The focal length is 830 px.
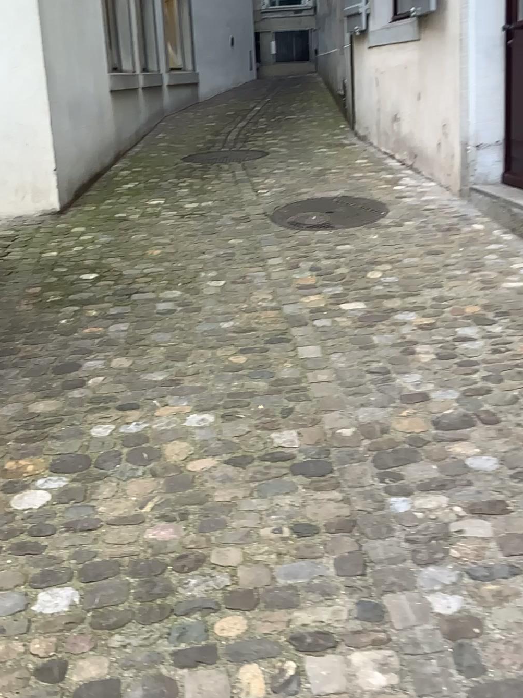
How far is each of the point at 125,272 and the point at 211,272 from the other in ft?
1.47

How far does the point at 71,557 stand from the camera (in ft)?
7.20

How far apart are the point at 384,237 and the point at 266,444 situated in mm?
2125

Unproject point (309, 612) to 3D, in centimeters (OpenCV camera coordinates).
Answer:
(11, 61, 198)

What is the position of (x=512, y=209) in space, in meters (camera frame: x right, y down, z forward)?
(1.40, -0.77, 4.57)

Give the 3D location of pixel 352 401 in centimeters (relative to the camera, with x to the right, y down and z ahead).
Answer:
(31, 18, 285)

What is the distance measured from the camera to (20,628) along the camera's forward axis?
1.98 metres

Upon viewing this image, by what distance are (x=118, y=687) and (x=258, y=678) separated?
29cm

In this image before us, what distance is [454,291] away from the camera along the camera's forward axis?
3.67 metres

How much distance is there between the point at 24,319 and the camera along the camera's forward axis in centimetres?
375

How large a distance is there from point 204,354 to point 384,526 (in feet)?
4.12

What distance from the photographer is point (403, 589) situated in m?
2.03

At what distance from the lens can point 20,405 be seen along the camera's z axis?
2.99 metres

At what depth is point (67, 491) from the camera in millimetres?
2469

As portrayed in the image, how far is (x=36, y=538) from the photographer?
2278mm

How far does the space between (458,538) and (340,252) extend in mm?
2322

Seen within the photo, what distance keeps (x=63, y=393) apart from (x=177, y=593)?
46.9 inches

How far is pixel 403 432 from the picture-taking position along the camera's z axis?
2.65 m
